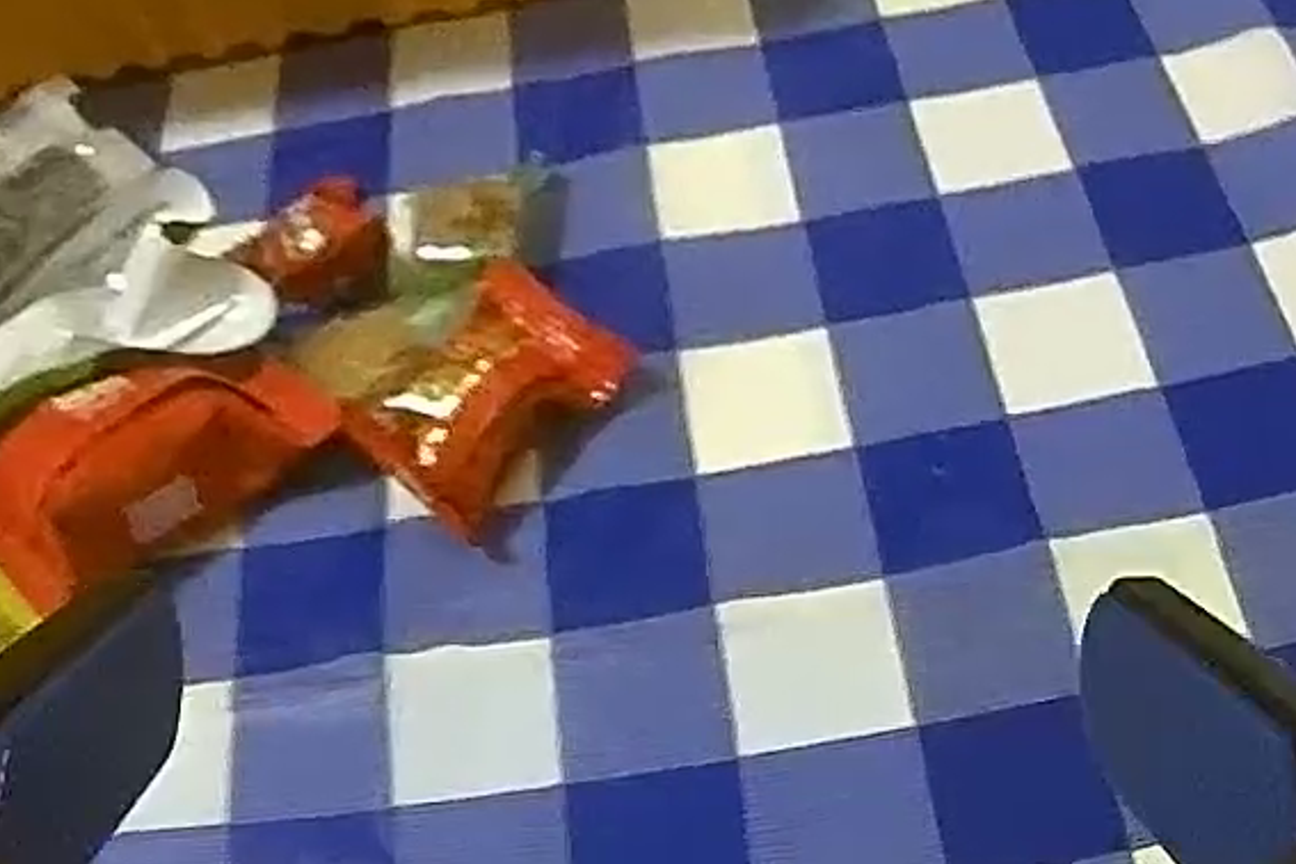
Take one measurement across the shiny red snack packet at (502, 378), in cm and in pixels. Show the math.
True span ~ 4.4 cm
Endpoints: (402, 483), (572, 307)
Apparent span = sqrt((572 - 402)**2 + (483 - 307)**2) = 245 px
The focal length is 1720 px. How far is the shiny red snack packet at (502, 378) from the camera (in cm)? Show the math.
Depth = focal length * true span / apparent span = 1720 * 4.4 / 245 = 30.9 cm
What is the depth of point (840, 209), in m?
0.334
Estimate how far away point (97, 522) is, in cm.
28.1
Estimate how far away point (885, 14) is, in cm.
37.3
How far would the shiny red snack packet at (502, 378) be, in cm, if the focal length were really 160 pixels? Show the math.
Depth = focal length * true span / apparent span = 160 * 4.4 / 245 = 2.9 cm
